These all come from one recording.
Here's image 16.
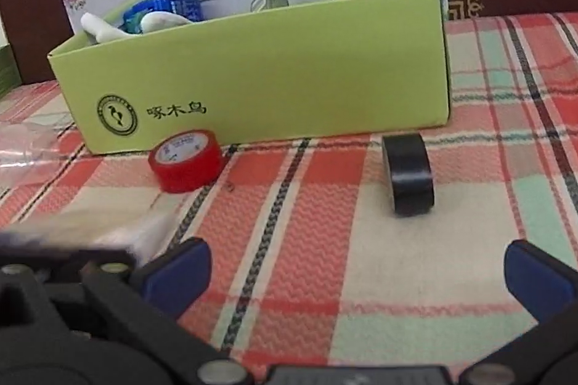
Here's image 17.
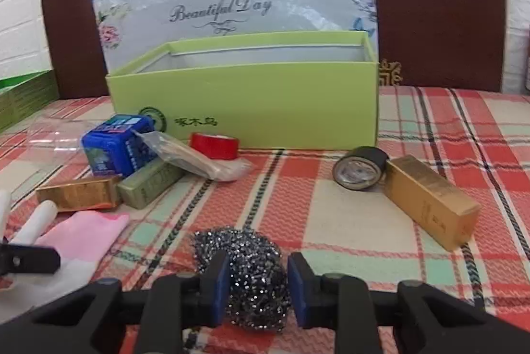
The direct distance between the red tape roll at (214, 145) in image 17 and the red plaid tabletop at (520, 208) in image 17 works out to 26.9cm.
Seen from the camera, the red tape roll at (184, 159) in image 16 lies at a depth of 25.6cm.
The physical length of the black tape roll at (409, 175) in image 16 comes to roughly 4.0cm.
